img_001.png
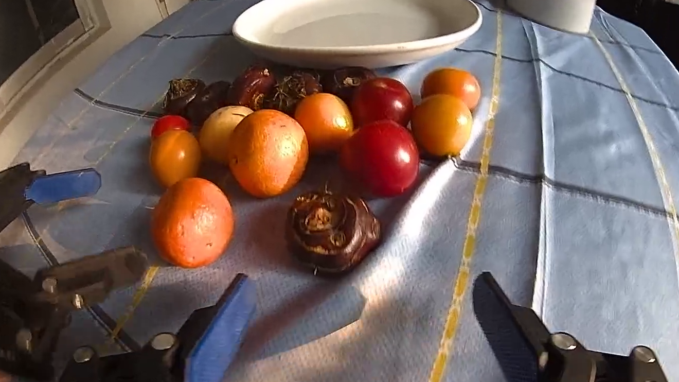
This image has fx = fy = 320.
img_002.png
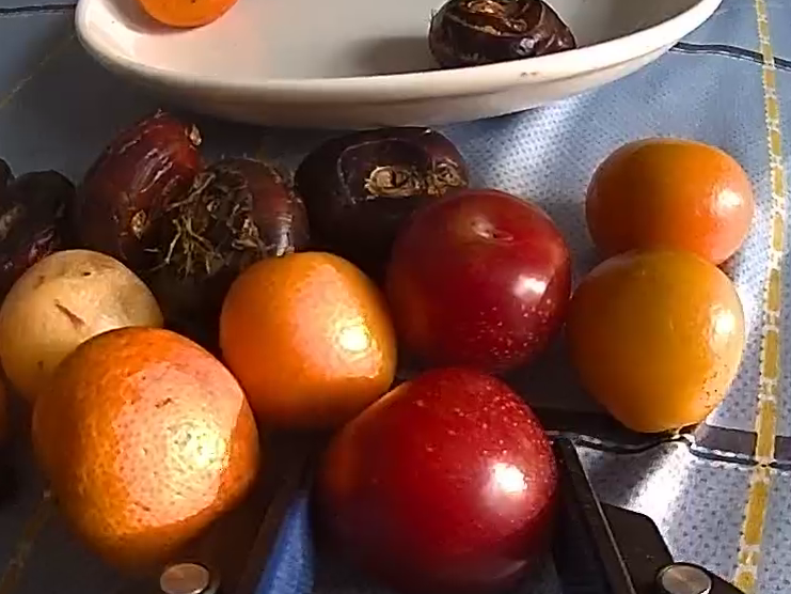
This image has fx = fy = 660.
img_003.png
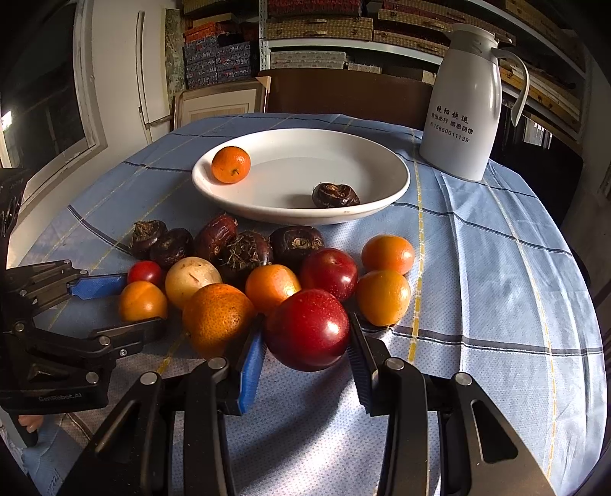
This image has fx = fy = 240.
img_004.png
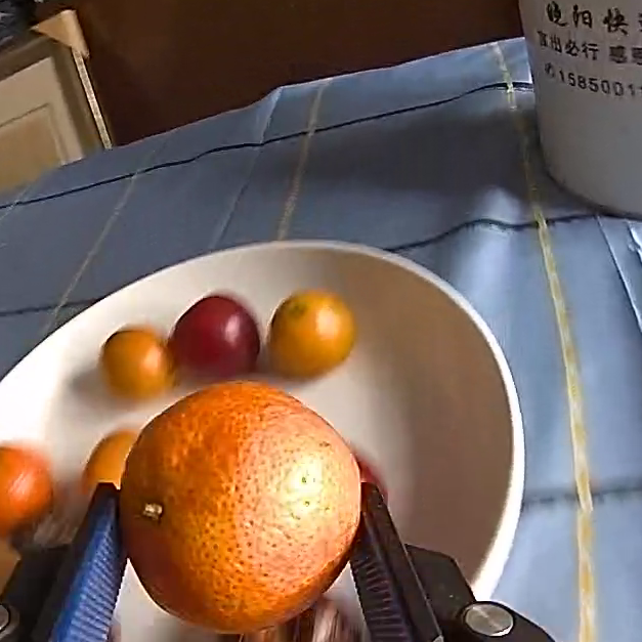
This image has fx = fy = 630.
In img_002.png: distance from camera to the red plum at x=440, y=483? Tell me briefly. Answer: Approximately 9.5 centimetres.
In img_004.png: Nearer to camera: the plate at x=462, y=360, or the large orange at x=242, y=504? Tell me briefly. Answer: The large orange is closest.
